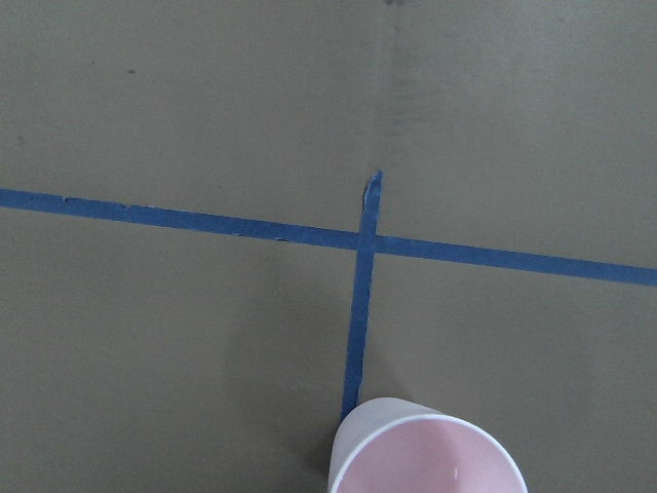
Question: The spot at (487, 338) to the spot at (342, 149), how far? [cm]
Answer: 13

Question: Depth reading at the spot at (264, 364)? [cm]
Answer: 26

Question: The spot at (342, 149) is less than 10 centimetres from camera, true? (yes/no)
Answer: No.

Question: Please tell me the depth of the spot at (129, 200) as seen from the camera. [cm]
Answer: 26

Question: Tell me how far into the scene the spot at (186, 190) sits, measured from the camera. [cm]
Answer: 26

Question: Measure the straight-line distance from the spot at (440, 181) to the spot at (129, 200). [cm]
Answer: 17

Question: How far off is the spot at (487, 338) from whoever took this picture? [cm]
Answer: 27

Question: The spot at (222, 213) is how far from the camera? [cm]
Answer: 26

